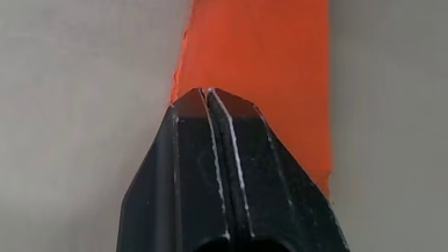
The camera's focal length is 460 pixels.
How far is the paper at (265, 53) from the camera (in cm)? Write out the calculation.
Real size ≈ 3.8 cm
Endpoints: (179, 55), (329, 53)
Apparent size = sqrt((329 - 179)^2 + (55 - 53)^2) = 150 px
Depth = focal length * real size / apparent size = 460 * 3.8 / 150 = 11.7 cm
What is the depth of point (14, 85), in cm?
11.3
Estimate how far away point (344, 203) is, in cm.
9.9
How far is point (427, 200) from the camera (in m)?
0.102
